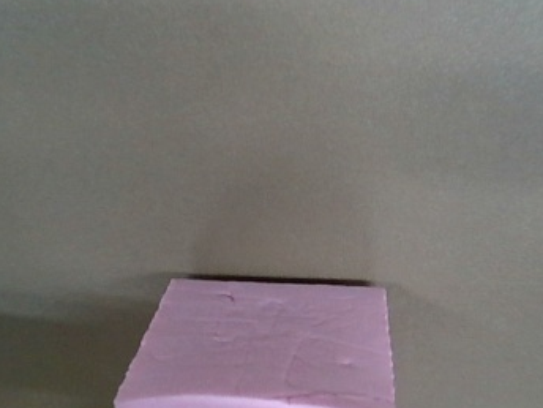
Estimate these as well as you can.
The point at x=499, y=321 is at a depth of 7.3 in.
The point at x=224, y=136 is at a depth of 6.8 in.
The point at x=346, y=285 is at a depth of 7.3 in.
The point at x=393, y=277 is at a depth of 7.3 in.
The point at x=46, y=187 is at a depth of 7.2 in.
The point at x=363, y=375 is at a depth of 5.3 in.
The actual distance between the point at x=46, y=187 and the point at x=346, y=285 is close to 3.7 in.
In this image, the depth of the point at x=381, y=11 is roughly 6.3 in.
